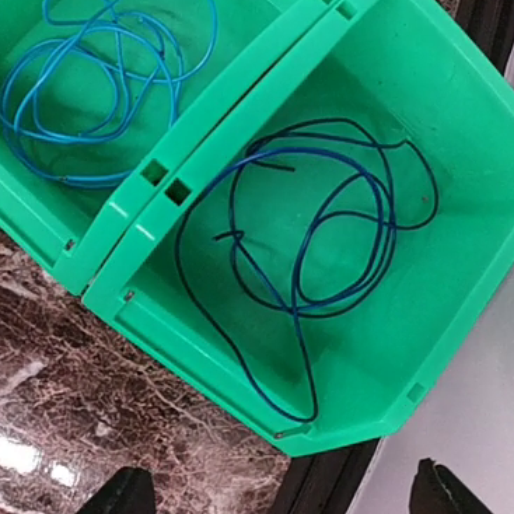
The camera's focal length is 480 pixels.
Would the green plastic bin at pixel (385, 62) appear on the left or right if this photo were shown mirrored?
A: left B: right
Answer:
A
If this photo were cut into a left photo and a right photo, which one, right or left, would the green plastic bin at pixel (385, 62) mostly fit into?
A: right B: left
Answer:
A
